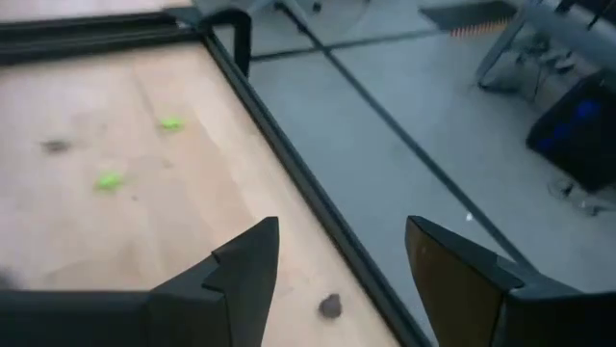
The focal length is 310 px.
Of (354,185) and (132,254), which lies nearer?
(132,254)

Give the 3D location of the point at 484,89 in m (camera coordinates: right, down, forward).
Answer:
(1.299, -0.633, 2.303)

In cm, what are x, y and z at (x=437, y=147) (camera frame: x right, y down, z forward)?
(74.2, -15.4, 181.0)

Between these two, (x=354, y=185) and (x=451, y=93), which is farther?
(x=451, y=93)

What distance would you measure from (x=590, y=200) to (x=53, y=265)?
7.822ft

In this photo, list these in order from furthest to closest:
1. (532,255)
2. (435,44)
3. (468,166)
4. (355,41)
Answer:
1. (435,44)
2. (355,41)
3. (468,166)
4. (532,255)

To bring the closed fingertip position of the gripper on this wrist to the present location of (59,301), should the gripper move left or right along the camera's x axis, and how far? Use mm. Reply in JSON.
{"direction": "left", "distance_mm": 40}

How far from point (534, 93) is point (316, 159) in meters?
1.905

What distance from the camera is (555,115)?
180.9 centimetres

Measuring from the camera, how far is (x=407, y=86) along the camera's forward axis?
84.27 inches

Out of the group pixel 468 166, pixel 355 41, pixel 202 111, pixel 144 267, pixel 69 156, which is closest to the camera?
pixel 144 267

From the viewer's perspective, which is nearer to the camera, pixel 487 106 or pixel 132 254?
pixel 132 254

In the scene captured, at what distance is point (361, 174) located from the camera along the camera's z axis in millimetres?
1601

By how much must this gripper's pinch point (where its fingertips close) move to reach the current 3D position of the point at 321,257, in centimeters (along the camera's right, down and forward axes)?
(0.3, 7.1, 22.6)

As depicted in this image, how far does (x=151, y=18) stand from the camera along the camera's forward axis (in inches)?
19.92

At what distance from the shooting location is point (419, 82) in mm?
2198

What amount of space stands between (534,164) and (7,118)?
2.296 m

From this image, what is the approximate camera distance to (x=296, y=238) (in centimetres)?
34.3

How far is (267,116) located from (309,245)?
18.5 centimetres

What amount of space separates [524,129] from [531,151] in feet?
0.676

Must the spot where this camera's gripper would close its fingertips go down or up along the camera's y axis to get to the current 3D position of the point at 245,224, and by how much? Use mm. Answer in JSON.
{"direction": "down", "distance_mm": 36}

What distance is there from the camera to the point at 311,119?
178.0 cm

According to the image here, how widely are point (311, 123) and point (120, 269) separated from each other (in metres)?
1.526

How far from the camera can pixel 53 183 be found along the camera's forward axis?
32.6cm

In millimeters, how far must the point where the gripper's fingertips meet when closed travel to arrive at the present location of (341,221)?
240

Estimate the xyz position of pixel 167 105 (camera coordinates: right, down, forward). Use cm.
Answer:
(-19.4, -9.4, 42.5)

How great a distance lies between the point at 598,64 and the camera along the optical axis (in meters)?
1.877
